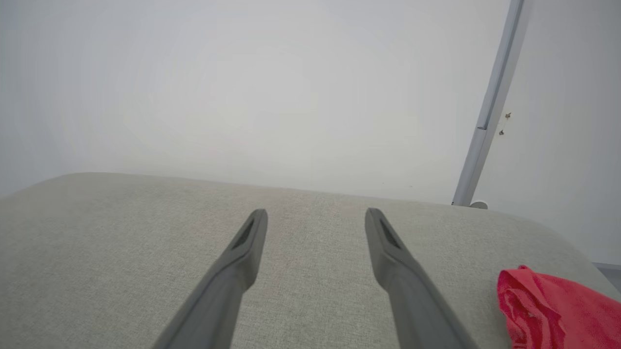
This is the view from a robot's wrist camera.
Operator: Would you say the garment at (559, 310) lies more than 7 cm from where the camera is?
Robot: Yes
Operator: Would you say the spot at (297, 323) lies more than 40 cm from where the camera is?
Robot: No
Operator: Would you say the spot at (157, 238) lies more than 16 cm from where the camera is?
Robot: Yes
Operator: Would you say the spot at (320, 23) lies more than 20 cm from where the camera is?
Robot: Yes
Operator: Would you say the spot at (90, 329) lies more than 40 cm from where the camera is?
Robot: No
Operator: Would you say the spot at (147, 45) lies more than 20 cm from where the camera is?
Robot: Yes
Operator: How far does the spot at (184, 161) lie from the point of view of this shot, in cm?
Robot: 66.0 cm, roughly.
